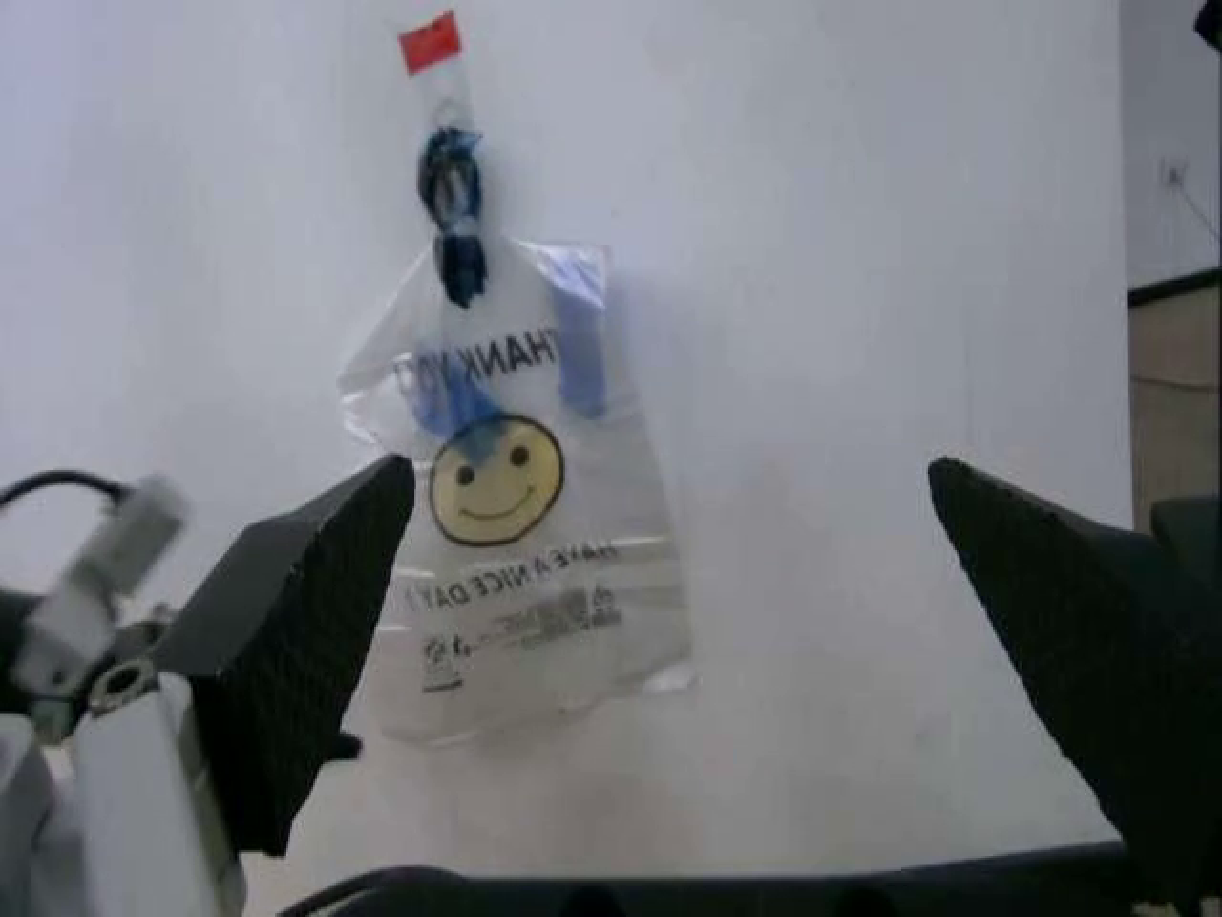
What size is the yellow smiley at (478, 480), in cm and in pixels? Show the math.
Actual size ~ 11.7 cm
Edges: (430, 480), (562, 480)
Size in the image = 562 - 430 = 132 px
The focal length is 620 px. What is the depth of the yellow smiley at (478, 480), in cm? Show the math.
Depth = focal length * actual size / size in the image = 620 * 11.7 / 132 = 55.0 cm
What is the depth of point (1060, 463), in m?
0.511
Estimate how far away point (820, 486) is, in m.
0.540
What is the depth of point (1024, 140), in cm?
47.4
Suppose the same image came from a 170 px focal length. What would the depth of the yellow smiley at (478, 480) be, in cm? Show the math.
Depth = focal length * actual size / size in the image = 170 * 11.7 / 132 = 15.1 cm
